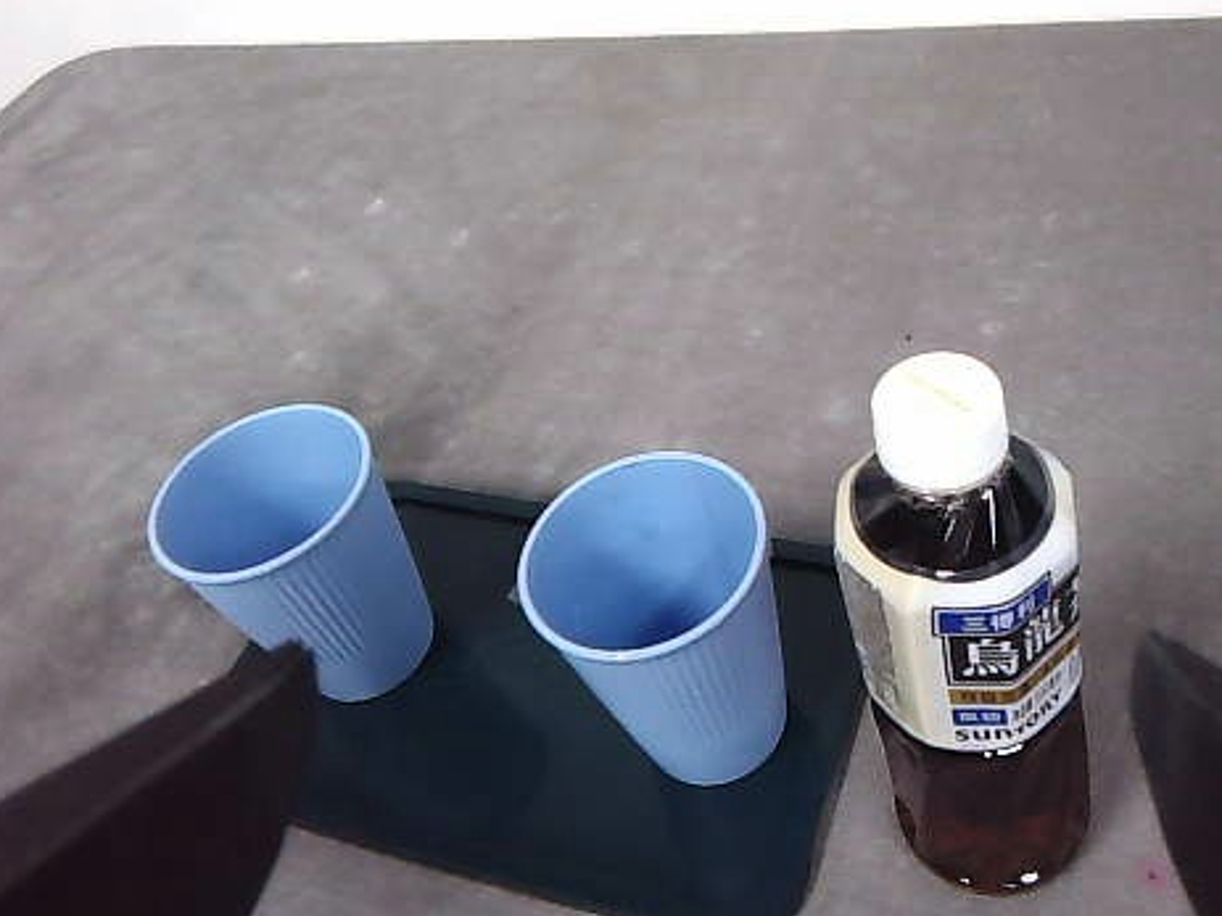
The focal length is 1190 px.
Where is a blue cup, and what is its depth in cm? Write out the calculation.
Pixel: (270, 518)
Edges: (199, 445), (431, 633)
Apparent size = sqrt((431 - 199)^2 + (633 - 445)^2) = 299 px
Real size ≈ 11.9 cm
Depth = focal length * real size / apparent size = 1190 * 11.9 / 299 = 47.4 cm
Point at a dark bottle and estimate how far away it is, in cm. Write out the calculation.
Pixel: (956, 518)
Edges: (854, 629), (1076, 618)
Apparent size = sqrt((1076 - 854)^2 + (629 - 618)^2) = 222 px
Real size ≈ 5.6 cm
Depth = focal length * real size / apparent size = 1190 * 5.6 / 222 = 30.0 cm
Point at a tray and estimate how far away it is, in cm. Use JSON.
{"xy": [486, 769], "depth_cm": 45.8}
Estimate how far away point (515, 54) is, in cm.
85.4
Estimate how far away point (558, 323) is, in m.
0.64
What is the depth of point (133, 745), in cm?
9.7
